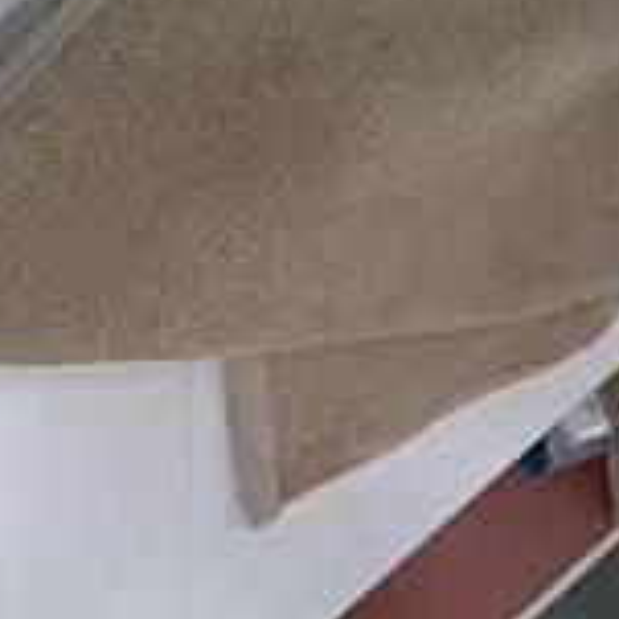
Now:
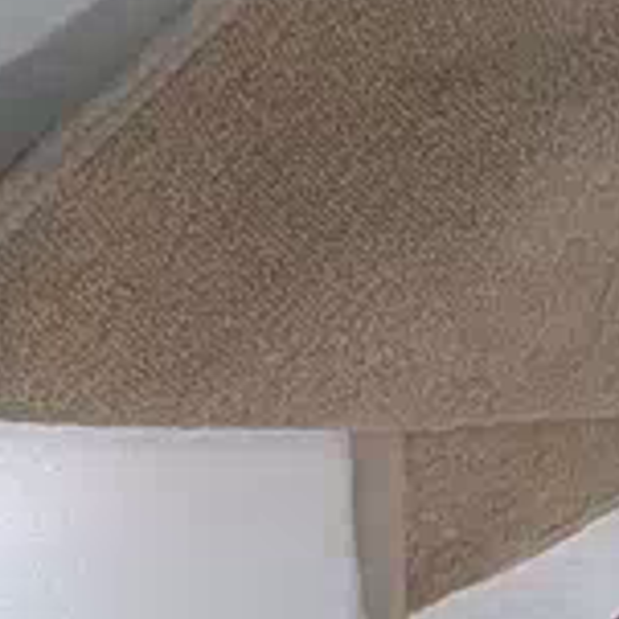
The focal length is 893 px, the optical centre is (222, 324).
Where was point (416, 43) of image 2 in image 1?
[258, 25]
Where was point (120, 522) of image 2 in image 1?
[27, 432]
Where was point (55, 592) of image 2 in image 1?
out of view
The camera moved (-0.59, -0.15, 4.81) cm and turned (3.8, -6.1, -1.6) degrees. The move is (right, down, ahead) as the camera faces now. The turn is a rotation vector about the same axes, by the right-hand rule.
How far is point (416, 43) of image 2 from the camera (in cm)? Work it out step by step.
In image 1: (258, 25)
Lens distortion: small
With the camera's turn undone = (258, 25) rotated by (-3.8, 6.1, 1.6) degrees = (360, 89)
Disparity in x = 360 - 416 = -56 px
Pixels from centre = 360 - 222 = 138 px
Depth = (focal length · move right - pixels from centre · move ahead) / disparity = (893 · (-0.59) - 138 · 4.81) / (-56) = (-526.87 - 663.78) / (-56) = -1190.65 / (-56) = 21.3 cm
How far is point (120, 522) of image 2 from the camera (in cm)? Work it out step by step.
In image 1: (27, 432)
Lens distortion: small
With the camera's turn undone = (27, 432) rotated by (-3.8, 6.1, 1.6) degrees = (120, 486)
Disparity in y = 486 - 522 = -36 px
Pixels from centre = 486 - 324 = 162 px
Depth = (focal length · move down - pixels from centre · move ahead) / disparity = (893 · (-0.15) - 162 · 4.81) / (-36) = (-133.95 - 779.22) / (-36) = -913.17 / (-36) = 25.4 cm
